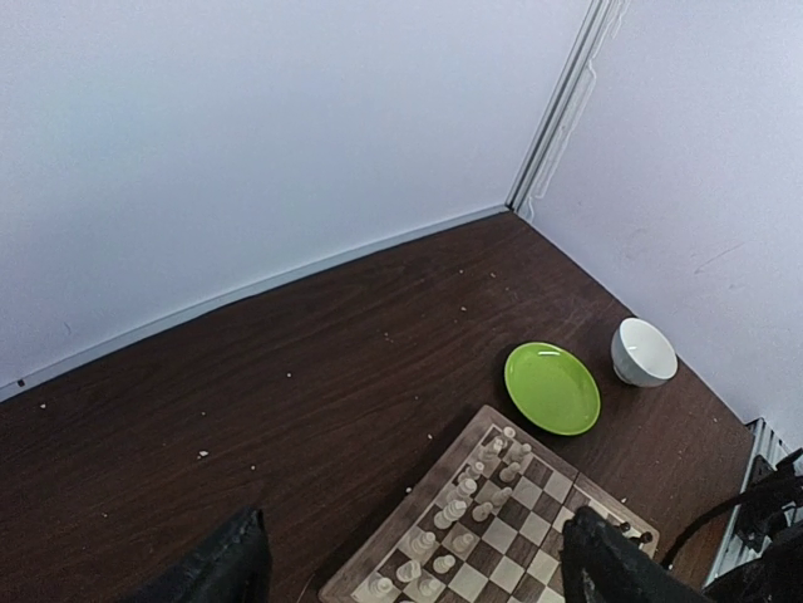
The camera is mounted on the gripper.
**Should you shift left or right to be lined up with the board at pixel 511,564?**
Right.

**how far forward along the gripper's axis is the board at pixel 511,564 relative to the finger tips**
16.6 centimeters.

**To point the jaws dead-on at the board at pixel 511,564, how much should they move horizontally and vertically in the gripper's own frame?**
Right: 9.4 centimeters and down: 28.9 centimeters.

